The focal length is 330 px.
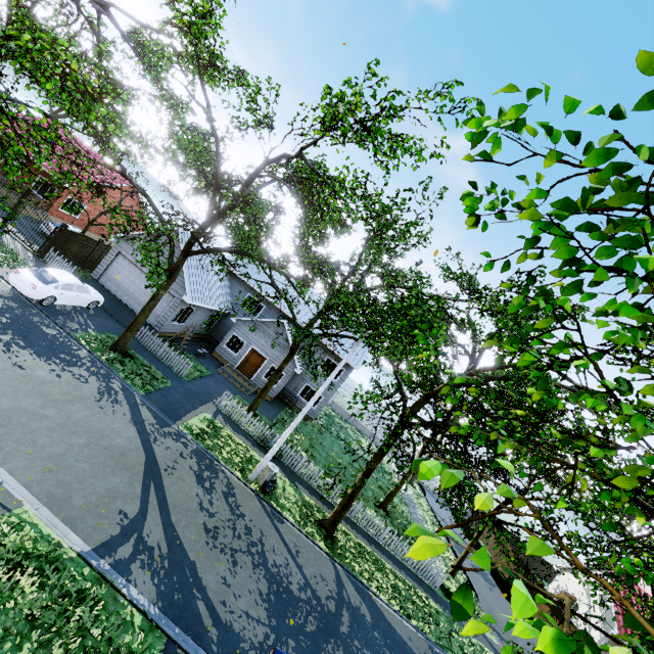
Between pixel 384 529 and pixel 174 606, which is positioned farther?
pixel 384 529

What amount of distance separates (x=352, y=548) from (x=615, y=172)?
18.3 meters

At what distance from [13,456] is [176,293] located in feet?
45.9

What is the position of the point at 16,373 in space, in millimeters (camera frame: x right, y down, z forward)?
(-10514, 1576, 11086)

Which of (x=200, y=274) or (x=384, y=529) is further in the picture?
(x=200, y=274)

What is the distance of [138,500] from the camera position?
10031mm

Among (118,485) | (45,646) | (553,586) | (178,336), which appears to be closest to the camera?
(45,646)

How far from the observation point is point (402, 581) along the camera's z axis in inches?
637

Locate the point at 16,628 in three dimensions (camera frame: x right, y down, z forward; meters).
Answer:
(-5.55, 5.40, 5.85)

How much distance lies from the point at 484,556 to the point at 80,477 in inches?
466

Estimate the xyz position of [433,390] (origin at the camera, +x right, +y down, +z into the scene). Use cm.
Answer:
(493, 295, 1509)

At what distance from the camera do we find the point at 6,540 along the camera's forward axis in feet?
22.7

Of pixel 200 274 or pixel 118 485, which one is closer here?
pixel 118 485

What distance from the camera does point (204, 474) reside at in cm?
1323

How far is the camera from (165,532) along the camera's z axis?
9.67 meters

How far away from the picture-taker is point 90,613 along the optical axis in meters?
6.80

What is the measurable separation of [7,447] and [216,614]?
7089mm

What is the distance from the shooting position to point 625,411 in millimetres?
1732

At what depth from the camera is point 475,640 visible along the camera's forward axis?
1623cm

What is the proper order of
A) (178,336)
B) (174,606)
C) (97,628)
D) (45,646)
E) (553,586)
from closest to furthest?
(45,646) → (97,628) → (174,606) → (178,336) → (553,586)

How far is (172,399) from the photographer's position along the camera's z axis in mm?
16453

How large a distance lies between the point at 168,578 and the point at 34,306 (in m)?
14.1

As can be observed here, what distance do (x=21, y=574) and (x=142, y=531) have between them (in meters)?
2.92
